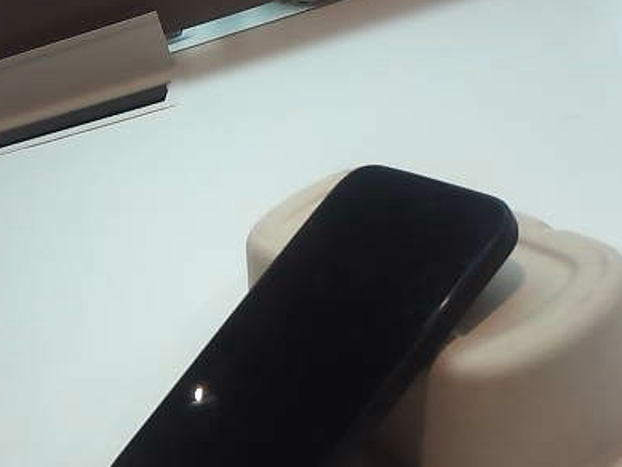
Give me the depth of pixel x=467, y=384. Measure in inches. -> 8.7 inches
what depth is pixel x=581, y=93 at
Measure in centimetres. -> 46.1 centimetres
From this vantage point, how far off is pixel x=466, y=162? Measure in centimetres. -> 42.6 centimetres
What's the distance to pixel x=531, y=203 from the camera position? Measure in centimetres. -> 37.5 centimetres
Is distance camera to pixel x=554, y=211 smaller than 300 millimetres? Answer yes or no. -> No
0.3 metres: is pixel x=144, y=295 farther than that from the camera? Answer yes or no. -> Yes
